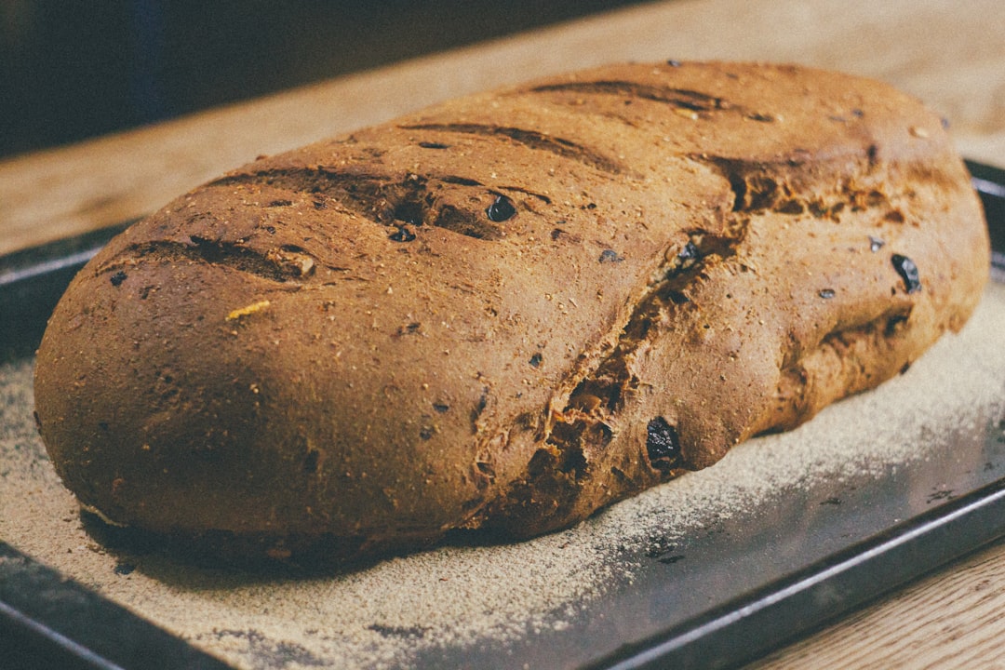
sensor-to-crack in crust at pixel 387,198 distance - 45.0 cm.
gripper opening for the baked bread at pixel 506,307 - 11.6 cm.
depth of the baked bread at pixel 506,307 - 42.6 cm.
